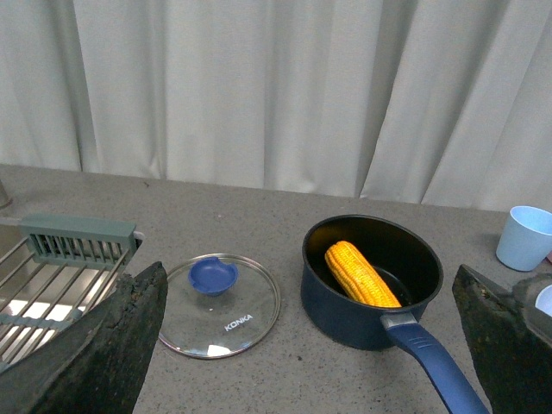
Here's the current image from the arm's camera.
[request] Looking at the image, does the lid at (202, 308) sit to the right of the end effector? Yes or no?
[reply] No
[request] Along the approach direction, how far is the lid at (202, 308) past the fingertips? I need it in cm. Number only.
[reply] 24.8
